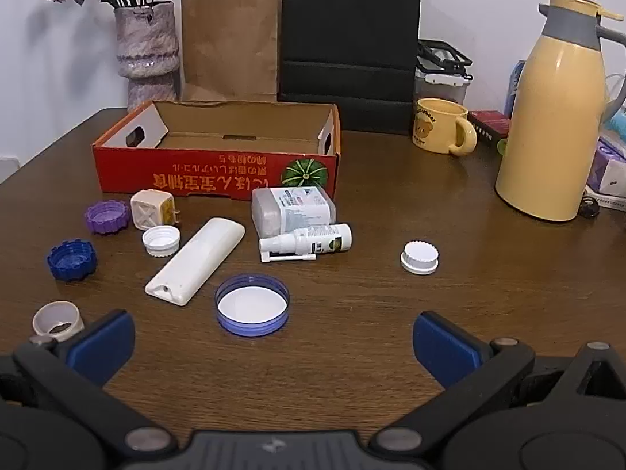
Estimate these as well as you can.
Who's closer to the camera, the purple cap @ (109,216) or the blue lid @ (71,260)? the blue lid
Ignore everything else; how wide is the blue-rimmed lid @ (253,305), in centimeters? 6.7 centimeters
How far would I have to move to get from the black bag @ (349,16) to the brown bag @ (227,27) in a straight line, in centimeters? 24.3 centimeters
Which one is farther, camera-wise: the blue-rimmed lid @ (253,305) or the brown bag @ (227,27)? the brown bag
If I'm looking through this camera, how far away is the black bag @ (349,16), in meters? 0.708 meters
